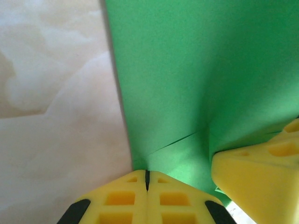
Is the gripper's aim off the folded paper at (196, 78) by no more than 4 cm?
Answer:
No.
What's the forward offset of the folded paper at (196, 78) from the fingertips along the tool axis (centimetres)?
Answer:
Roughly 1.7 cm.
